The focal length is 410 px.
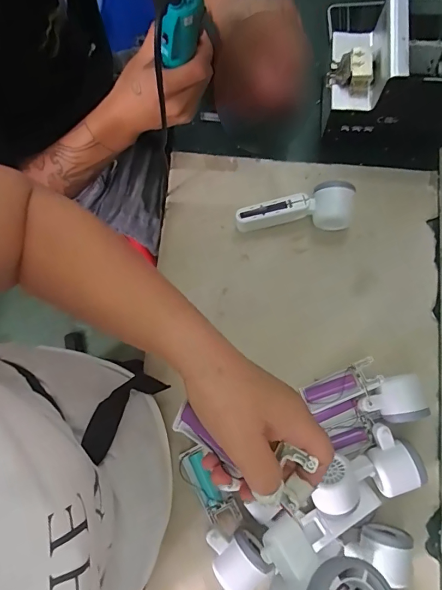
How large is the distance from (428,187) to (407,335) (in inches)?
8.78

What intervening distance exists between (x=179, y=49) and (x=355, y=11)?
42.4 centimetres

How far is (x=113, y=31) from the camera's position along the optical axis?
1.147 metres

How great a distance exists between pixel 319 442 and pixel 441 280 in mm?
409

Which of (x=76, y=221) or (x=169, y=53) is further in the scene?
(x=169, y=53)

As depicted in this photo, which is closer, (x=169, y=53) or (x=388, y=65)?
(x=169, y=53)

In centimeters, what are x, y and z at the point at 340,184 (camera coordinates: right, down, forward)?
(16.1, -14.9, 54.6)

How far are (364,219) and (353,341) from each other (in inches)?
6.89

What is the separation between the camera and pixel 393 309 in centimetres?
55.8

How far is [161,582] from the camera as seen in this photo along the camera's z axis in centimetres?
50.9

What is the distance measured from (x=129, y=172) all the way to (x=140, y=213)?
8.0cm

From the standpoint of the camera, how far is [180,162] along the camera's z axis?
0.621 metres

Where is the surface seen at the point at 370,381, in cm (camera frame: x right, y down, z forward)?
(18.9, 10.9, 50.6)

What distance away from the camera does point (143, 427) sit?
417 millimetres

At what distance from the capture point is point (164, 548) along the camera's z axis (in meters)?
0.521

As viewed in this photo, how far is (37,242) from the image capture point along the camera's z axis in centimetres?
28.0

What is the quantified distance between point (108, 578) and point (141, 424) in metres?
0.132

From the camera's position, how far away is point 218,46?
55.3 cm

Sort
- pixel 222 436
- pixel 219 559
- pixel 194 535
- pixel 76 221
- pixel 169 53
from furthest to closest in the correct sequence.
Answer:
pixel 194 535 > pixel 219 559 > pixel 169 53 > pixel 76 221 > pixel 222 436

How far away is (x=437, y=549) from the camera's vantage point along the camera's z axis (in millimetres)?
498

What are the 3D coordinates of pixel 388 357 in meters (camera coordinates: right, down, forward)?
(0.232, 0.087, 0.556)

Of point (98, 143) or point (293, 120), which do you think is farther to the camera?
point (293, 120)

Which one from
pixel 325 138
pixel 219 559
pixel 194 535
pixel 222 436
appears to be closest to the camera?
pixel 222 436
